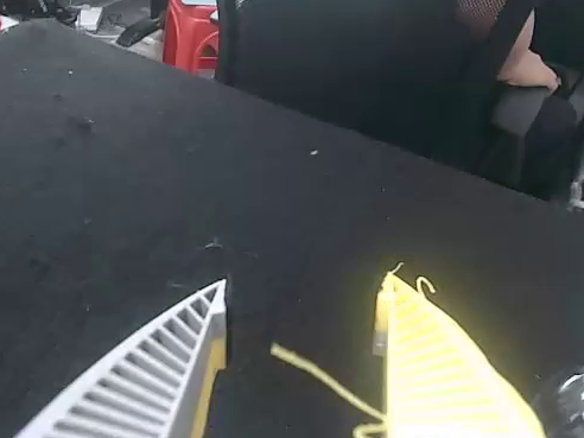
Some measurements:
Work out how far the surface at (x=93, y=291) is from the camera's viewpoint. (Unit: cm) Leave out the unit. 34.7
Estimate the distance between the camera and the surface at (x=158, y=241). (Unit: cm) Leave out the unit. 38.9
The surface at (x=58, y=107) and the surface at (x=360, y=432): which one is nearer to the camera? surface at (x=360, y=432)
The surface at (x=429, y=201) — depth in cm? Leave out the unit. 48.2
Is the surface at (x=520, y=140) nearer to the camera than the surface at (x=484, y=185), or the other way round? surface at (x=484, y=185)
